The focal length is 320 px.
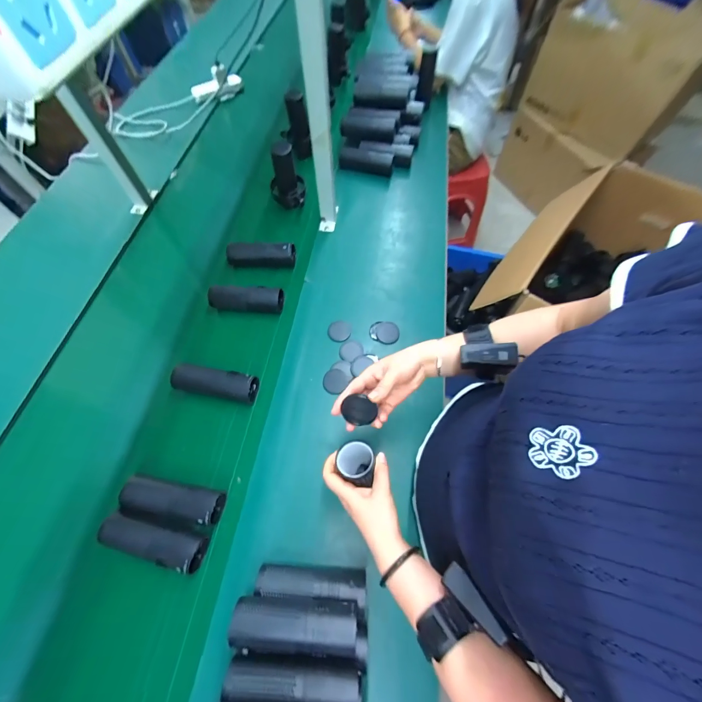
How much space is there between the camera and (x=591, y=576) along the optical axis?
0.554ft

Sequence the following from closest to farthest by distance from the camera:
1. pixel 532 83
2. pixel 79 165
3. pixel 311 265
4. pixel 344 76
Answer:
pixel 311 265 → pixel 79 165 → pixel 344 76 → pixel 532 83

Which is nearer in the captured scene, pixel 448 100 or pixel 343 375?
pixel 343 375

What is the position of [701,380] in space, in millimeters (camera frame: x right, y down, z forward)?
(199, 17, 179)

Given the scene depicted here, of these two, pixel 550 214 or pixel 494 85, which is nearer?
pixel 550 214

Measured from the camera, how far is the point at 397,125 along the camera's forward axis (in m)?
0.99

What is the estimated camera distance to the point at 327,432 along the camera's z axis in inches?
24.19

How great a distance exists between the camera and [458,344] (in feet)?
1.52

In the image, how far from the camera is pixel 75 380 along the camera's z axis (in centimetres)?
146.5

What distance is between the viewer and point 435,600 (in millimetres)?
328

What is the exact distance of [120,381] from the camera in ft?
5.11

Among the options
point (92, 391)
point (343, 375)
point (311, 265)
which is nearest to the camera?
point (343, 375)

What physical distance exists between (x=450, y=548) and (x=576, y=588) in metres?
0.19

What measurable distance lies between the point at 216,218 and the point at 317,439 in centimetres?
105.4

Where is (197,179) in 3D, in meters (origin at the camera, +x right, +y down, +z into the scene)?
(-0.570, -0.636, 1.172)

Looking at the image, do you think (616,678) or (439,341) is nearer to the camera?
(616,678)

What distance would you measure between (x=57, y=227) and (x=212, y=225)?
1.546 ft

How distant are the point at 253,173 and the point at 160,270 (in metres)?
0.57

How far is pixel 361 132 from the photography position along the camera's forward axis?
38.94 inches

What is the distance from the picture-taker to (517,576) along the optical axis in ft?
0.66

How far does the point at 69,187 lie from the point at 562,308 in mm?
1422

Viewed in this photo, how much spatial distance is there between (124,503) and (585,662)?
0.61 metres

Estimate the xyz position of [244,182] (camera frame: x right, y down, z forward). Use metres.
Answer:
(-0.398, -0.630, 1.180)
